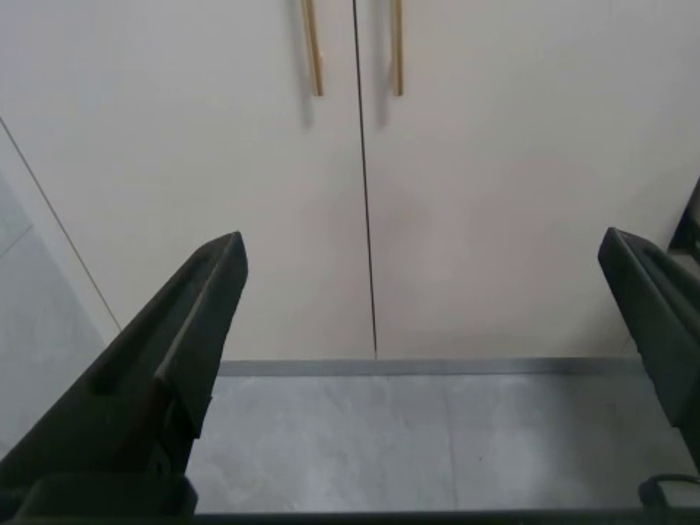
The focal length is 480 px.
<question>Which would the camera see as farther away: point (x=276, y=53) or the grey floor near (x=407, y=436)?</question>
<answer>The grey floor near (x=407, y=436), I'd say.</answer>
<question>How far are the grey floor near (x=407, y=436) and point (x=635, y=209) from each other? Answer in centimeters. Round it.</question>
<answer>About 52 centimeters.</answer>
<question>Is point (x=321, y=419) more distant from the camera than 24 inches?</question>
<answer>Yes</answer>
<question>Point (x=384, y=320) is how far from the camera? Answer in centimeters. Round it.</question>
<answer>Point (x=384, y=320) sits about 74 centimeters away.</answer>
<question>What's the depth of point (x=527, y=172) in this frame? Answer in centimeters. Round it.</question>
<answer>Around 56 centimeters.</answer>
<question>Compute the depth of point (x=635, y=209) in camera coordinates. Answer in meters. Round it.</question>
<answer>Around 0.58 meters.</answer>
